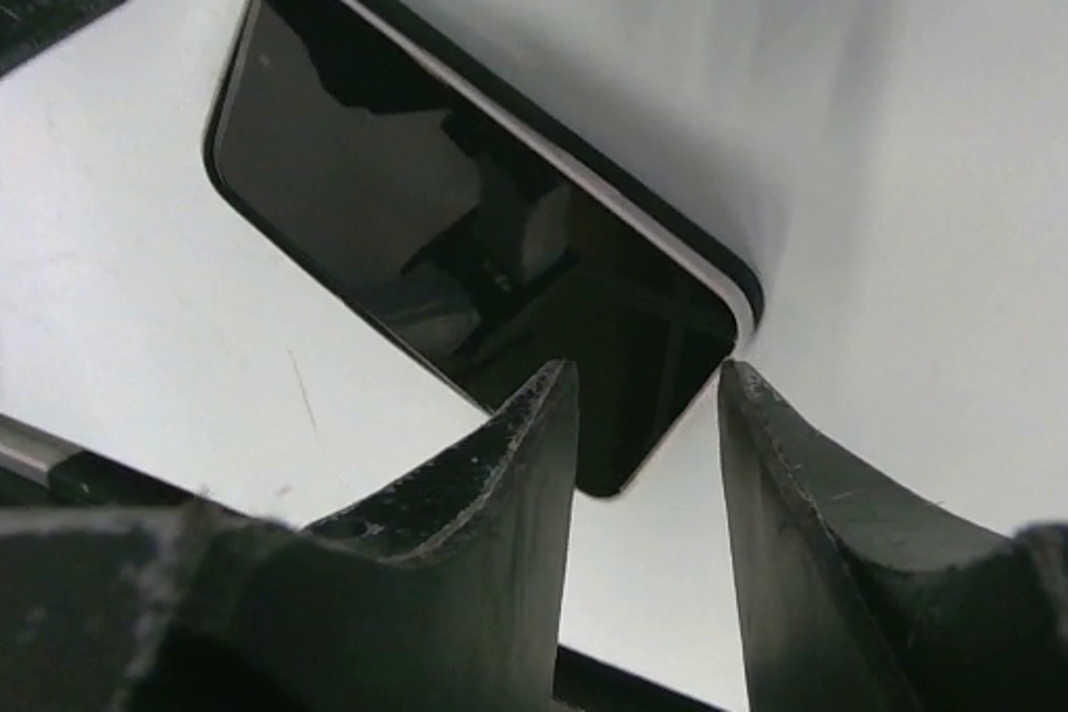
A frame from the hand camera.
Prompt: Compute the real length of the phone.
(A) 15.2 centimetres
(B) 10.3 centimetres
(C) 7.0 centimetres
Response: (A)

